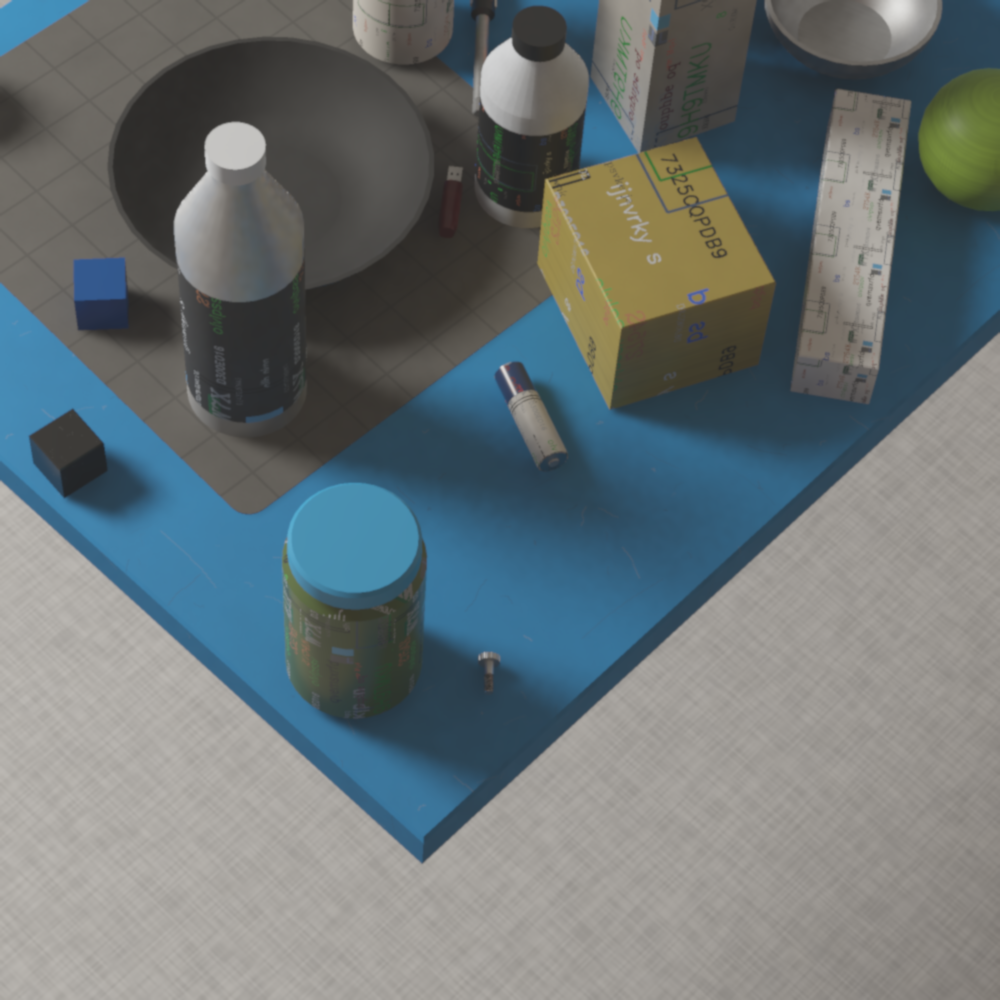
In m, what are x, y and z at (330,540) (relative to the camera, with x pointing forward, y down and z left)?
(1.414, 0.020, 0.084)

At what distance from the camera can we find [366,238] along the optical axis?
5.440ft

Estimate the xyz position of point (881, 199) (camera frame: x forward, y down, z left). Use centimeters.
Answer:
(166.1, -17.4, -22.1)

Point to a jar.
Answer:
(354, 600)

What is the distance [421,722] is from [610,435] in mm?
211

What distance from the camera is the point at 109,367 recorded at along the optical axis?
1617 mm

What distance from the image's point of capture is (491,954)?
2.433m

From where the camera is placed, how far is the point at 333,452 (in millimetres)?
1593

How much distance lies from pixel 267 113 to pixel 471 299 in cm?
17.6

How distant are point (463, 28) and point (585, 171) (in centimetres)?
20.3

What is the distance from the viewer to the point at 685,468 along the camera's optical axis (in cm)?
159.9

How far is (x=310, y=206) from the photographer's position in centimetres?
167.9

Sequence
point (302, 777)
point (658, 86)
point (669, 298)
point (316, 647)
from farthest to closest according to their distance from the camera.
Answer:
point (302, 777) > point (658, 86) > point (669, 298) > point (316, 647)

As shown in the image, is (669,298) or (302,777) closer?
(669,298)

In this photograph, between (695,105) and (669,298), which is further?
(695,105)

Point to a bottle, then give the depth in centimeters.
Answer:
(242,290), 147.9 centimeters

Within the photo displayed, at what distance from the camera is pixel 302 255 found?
1.499m

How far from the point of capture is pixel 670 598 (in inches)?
61.19

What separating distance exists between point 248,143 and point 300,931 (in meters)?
1.142
